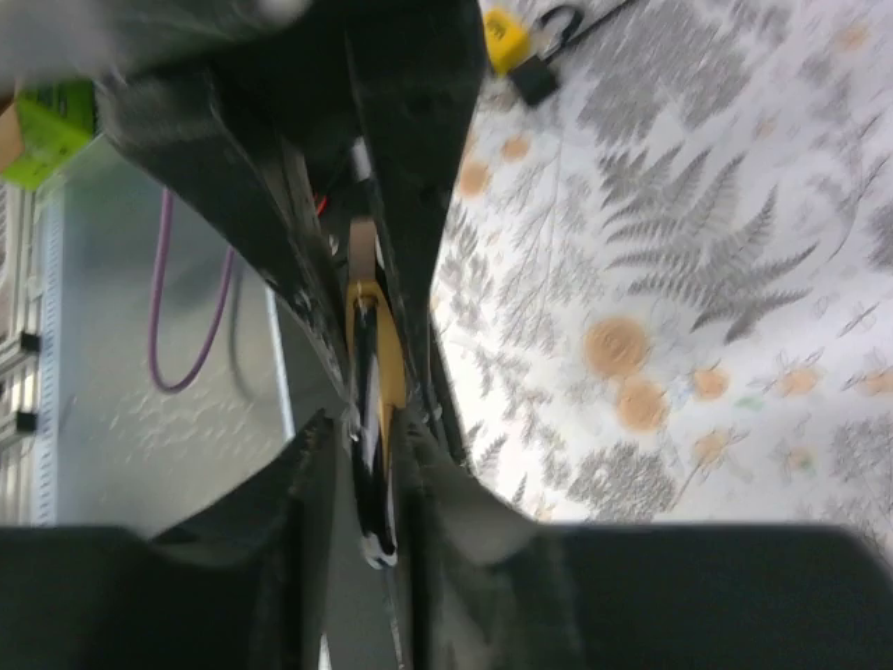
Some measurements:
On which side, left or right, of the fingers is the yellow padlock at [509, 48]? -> Right.
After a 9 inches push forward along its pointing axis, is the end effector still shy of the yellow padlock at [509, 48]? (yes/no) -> Yes.
